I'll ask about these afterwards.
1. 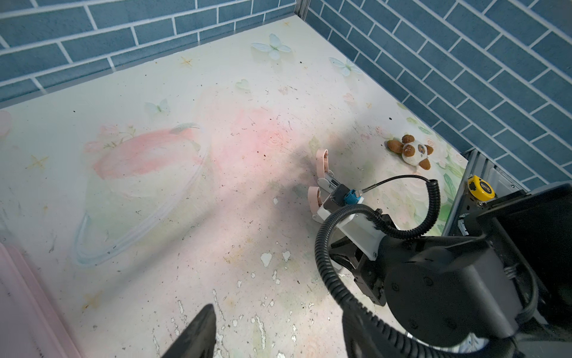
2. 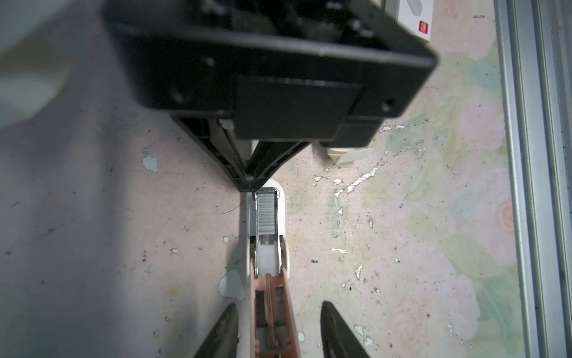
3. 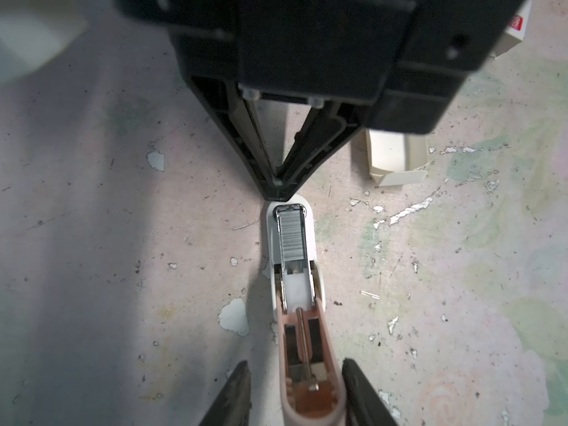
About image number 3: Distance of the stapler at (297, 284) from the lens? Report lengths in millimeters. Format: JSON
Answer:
{"answer_mm": 131}
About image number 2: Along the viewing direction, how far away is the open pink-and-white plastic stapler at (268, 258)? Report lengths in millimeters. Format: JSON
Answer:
{"answer_mm": 131}
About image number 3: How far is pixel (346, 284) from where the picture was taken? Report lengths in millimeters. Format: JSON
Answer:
{"answer_mm": 144}
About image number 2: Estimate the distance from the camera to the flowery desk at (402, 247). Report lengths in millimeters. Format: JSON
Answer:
{"answer_mm": 164}
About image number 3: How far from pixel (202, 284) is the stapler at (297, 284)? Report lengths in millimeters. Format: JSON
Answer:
{"answer_mm": 57}
